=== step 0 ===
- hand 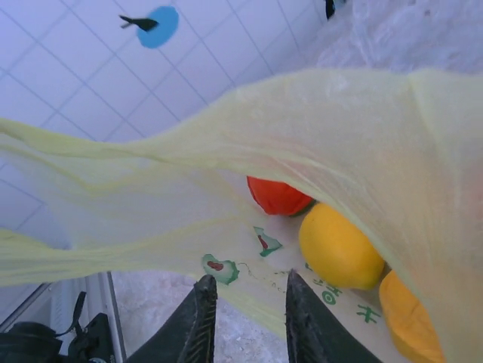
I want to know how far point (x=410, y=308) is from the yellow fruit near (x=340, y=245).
They're about 6.6 cm apart.
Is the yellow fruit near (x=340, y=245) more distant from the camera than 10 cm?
Yes.
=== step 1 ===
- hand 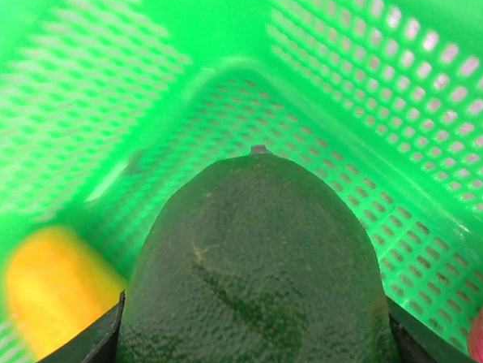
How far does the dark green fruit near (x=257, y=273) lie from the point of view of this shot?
The camera is 6.3 cm from the dark green fruit near (x=257, y=273).
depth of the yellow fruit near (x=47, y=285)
Its depth is about 16.0 cm.
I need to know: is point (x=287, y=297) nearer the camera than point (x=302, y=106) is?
Yes.
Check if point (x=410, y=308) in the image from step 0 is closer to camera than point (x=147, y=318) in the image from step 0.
Yes.
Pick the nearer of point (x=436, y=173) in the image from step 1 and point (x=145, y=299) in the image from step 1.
It's point (x=145, y=299) in the image from step 1.
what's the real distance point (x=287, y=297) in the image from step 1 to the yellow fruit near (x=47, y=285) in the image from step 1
roughly 14.8 cm
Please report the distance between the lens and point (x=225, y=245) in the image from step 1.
The depth is 6.7 cm.
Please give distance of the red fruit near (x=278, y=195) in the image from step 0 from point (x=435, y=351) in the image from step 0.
approx 19.1 cm
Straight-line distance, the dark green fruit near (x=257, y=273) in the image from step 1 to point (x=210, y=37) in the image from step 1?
Best guess: 16.0 cm.
